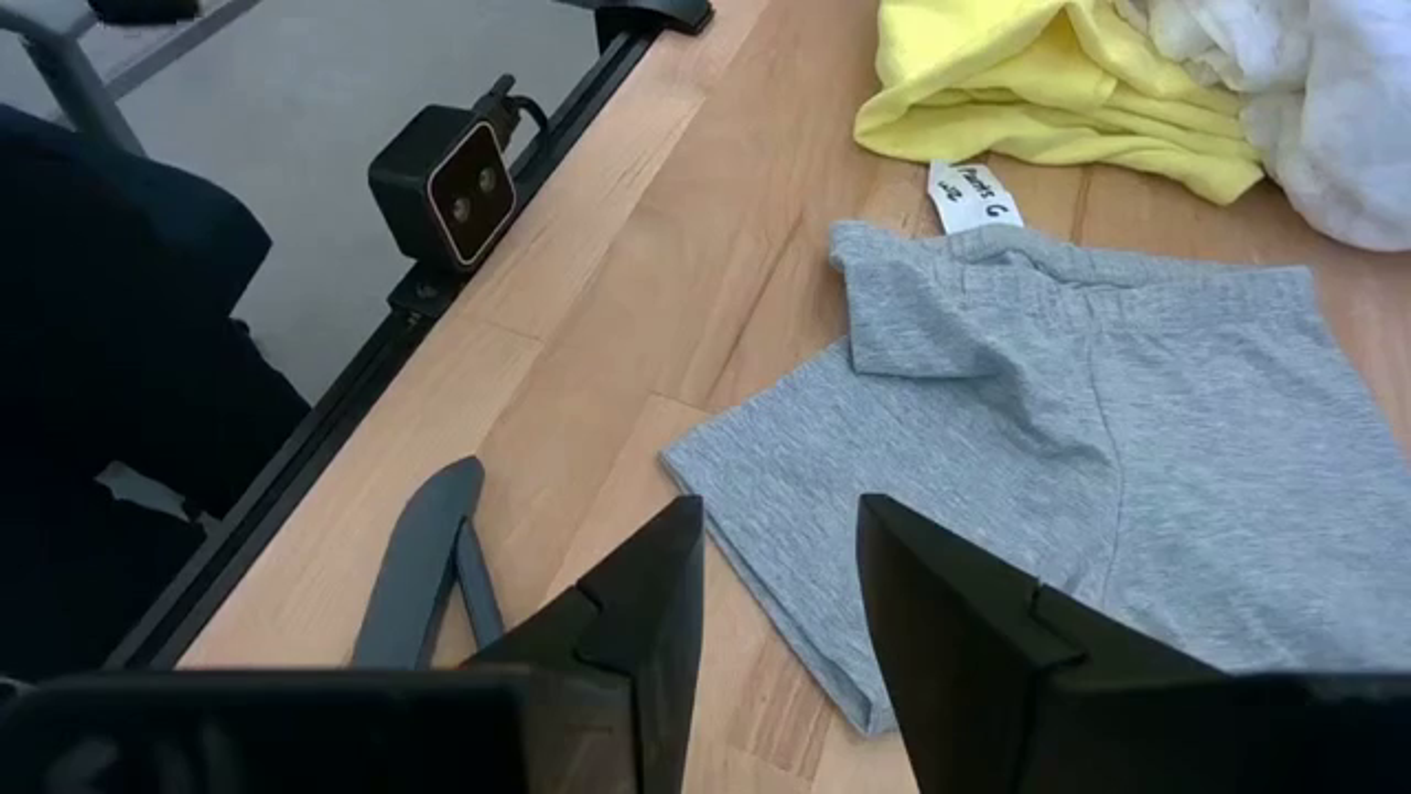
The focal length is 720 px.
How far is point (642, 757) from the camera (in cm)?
6.0
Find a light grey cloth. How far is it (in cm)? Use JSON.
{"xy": [1099, 400], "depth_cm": 26.5}
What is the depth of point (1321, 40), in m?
0.270
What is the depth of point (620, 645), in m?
0.062
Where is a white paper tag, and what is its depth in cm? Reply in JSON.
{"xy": [973, 199], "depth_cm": 31.8}
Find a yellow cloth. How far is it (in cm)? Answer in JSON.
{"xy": [1026, 78], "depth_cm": 31.3}
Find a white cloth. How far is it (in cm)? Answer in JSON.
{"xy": [1310, 54], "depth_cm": 27.7}
